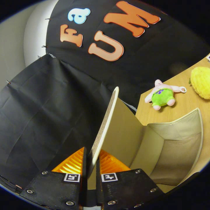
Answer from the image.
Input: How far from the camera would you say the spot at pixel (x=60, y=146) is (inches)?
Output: Approximately 28.4 in.
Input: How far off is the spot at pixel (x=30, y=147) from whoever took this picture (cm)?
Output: Approximately 58.8 cm.
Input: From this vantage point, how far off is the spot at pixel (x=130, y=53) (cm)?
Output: Approximately 66.8 cm.
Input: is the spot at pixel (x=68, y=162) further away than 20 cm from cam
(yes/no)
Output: No.
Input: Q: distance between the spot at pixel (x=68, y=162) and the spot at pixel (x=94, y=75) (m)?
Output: Approximately 1.124 m.
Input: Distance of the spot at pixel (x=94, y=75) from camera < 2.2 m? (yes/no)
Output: Yes.
